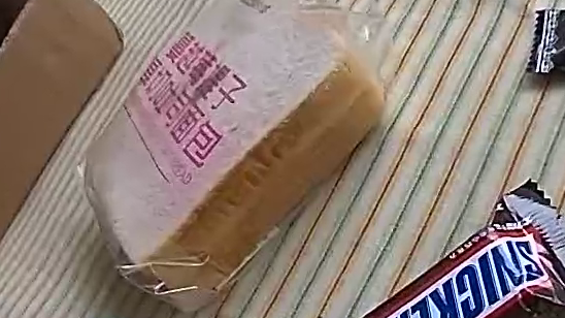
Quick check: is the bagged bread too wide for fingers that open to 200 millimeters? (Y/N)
N.

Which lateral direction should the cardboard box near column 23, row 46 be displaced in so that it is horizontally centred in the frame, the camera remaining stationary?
Right.

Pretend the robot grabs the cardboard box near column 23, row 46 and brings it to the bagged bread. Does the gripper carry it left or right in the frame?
Right.

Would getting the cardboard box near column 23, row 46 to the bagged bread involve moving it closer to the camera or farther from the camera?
Closer.

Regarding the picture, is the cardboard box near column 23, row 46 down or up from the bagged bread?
Up.

